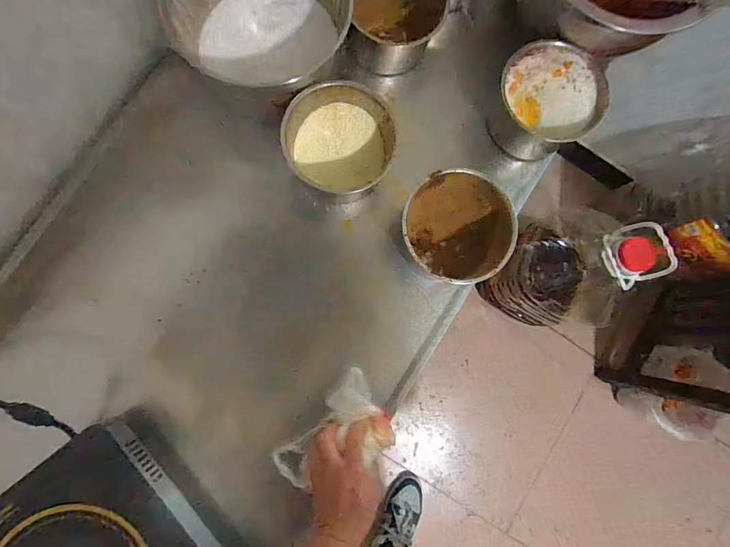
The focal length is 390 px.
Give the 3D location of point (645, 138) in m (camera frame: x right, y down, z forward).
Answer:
(0.788, -0.381, 1.109)

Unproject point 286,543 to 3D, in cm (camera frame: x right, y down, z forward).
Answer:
(-11.1, 38.4, 56.1)

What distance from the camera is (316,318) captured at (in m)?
0.629

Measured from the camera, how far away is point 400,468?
1.207 m

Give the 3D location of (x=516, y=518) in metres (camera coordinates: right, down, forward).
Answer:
(0.465, 0.749, 1.207)

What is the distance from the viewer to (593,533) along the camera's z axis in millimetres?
1152

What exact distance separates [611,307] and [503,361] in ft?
1.238

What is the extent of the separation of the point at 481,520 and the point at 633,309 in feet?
2.613

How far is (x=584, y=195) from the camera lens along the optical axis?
4.342 ft

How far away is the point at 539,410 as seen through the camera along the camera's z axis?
1.250m

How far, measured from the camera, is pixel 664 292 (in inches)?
44.56

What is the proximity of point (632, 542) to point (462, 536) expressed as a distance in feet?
1.554

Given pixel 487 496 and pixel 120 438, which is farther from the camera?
pixel 487 496

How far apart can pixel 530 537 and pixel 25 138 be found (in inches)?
59.27

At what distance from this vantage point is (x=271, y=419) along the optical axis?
0.621 meters

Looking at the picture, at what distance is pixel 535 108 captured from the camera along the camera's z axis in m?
0.582

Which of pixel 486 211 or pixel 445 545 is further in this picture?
pixel 445 545

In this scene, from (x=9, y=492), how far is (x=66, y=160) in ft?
1.369

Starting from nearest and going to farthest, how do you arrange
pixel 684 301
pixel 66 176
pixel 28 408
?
pixel 28 408 < pixel 66 176 < pixel 684 301

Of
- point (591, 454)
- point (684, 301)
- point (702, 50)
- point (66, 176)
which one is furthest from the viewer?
point (591, 454)

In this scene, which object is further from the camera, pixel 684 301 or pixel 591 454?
pixel 591 454

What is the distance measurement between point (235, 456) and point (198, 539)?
0.399ft

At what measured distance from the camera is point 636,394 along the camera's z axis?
121.0cm
